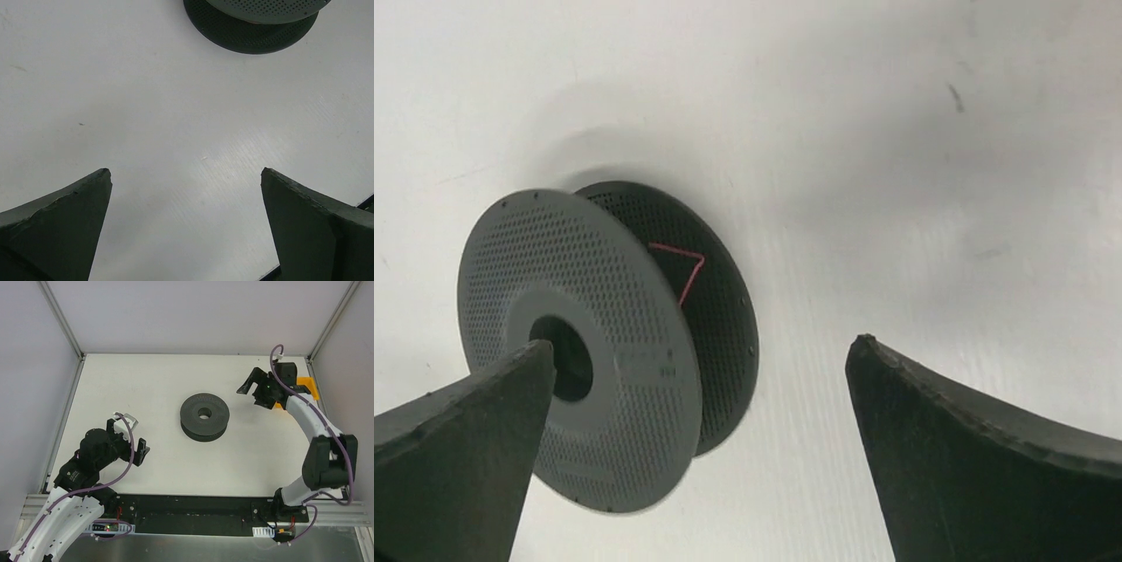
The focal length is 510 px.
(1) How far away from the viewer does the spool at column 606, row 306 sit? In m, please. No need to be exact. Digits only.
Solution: 0.26
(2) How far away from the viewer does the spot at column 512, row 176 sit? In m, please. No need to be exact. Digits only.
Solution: 0.37
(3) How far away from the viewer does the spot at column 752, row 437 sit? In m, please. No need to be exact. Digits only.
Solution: 0.31
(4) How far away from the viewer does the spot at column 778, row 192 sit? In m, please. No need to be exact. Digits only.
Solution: 0.27
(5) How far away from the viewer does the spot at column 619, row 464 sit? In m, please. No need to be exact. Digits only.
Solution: 0.28
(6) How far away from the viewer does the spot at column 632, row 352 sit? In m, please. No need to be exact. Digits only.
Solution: 0.26
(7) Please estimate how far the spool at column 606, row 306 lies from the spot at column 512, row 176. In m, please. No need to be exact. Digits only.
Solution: 0.17
